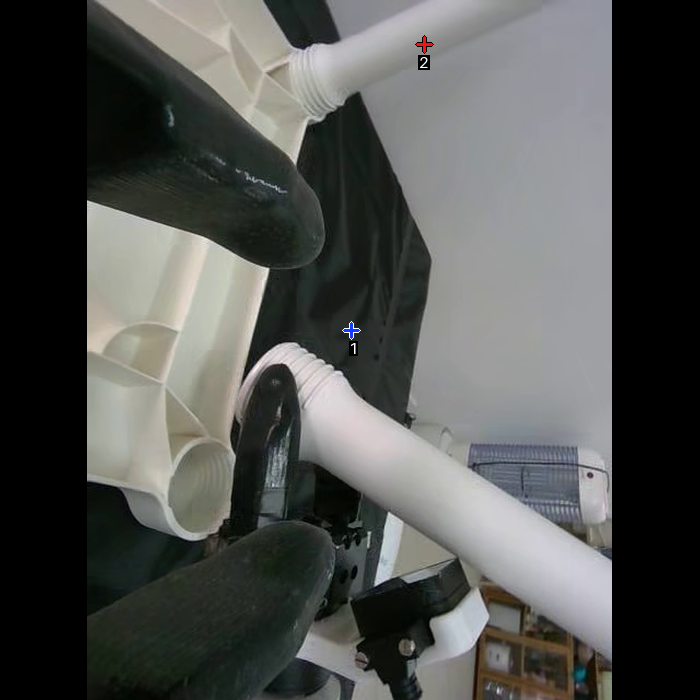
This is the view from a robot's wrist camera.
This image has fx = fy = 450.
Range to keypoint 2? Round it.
32 centimetres
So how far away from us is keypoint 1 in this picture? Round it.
52 centimetres
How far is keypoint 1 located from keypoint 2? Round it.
29 centimetres
